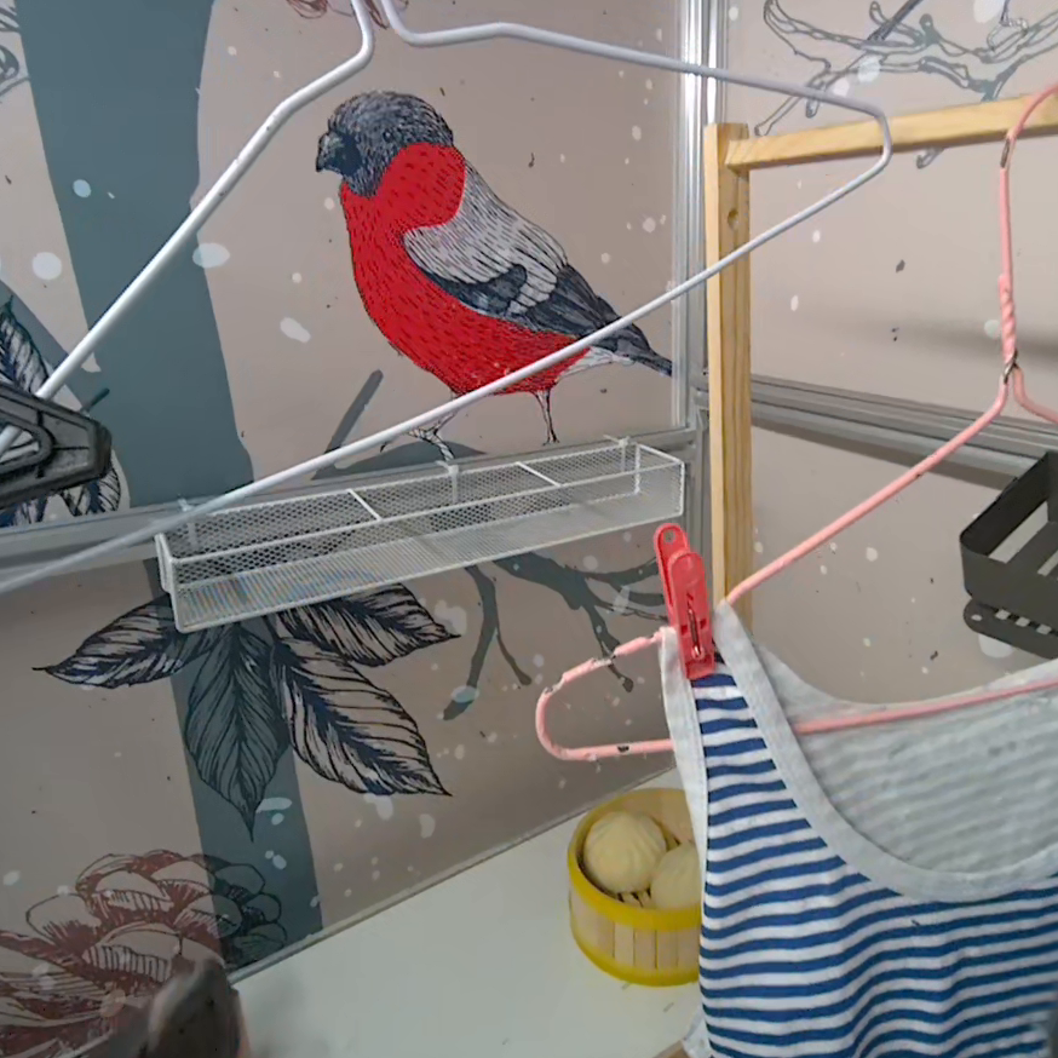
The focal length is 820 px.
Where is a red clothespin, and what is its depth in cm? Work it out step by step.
Pixel: (676, 559)
Edge pixels: (672, 524), (702, 676)
Span in pixels = √((702 - 672)² + (676 - 524)²) = 155 px
Physical span ≈ 5.7 cm
Distance = focal length · physical span / span in pixels = 820 · 5.7 / 155 = 30.2 cm
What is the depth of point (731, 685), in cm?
32.2
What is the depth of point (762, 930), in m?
0.34
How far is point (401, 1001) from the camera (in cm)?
66.4
